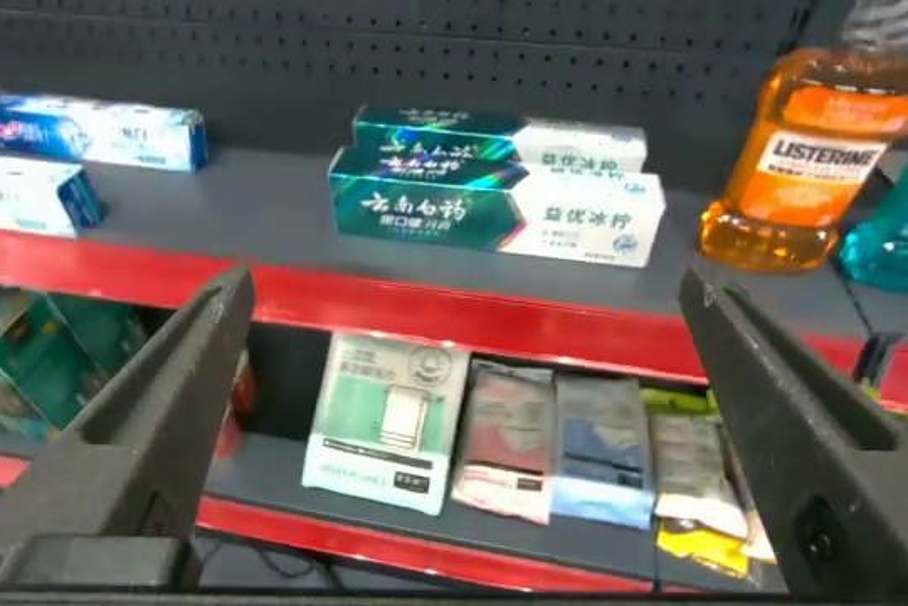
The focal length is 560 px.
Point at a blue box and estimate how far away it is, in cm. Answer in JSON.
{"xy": [601, 487], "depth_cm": 65.2}
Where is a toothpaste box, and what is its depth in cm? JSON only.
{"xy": [56, 127], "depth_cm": 46.0}
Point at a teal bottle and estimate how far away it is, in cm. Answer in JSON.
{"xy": [900, 255], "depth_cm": 32.5}
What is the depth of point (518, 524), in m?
0.659
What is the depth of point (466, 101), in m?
0.572
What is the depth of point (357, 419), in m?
0.689
